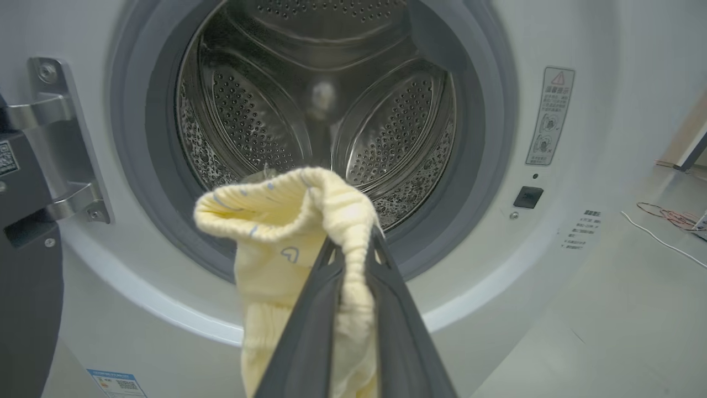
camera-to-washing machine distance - 21.4 cm
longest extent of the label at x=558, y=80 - 8.3 cm
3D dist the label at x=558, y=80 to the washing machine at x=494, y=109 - 5.5 cm
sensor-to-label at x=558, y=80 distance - 21.0 cm
